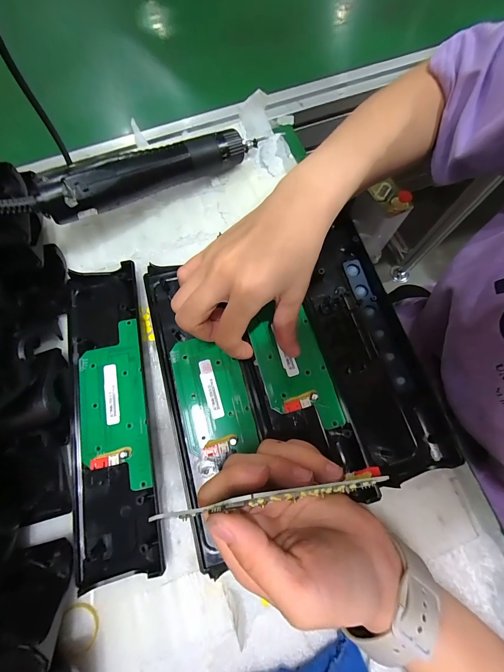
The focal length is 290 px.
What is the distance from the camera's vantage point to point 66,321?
0.880ft

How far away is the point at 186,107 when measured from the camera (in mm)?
1328

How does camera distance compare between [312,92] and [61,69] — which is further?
[61,69]

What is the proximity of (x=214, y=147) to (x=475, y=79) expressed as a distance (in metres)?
0.218

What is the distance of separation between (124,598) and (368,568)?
178 mm

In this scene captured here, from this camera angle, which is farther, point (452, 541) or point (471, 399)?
point (471, 399)

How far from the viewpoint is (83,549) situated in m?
0.214

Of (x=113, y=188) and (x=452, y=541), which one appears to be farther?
(x=113, y=188)

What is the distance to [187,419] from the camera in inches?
9.33

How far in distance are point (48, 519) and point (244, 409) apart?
170mm

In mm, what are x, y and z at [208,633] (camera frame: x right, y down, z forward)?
(-30, 208, 203)

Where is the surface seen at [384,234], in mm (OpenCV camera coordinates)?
(448, -346, 985)

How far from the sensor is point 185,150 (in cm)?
27.6

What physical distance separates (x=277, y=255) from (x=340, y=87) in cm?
32.3

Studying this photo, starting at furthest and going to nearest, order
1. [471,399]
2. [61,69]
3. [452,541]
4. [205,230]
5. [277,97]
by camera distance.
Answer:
[61,69] > [277,97] > [205,230] > [471,399] > [452,541]

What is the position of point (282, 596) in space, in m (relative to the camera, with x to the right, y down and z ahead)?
(0.014, 0.120, 0.134)

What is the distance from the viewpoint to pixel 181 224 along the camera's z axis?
0.979ft

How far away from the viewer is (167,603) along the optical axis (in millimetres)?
209

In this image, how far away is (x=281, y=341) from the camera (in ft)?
0.768

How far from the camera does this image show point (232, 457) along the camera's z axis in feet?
0.568

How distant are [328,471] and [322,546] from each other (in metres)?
0.036

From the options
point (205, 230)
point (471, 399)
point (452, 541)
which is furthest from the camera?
point (205, 230)
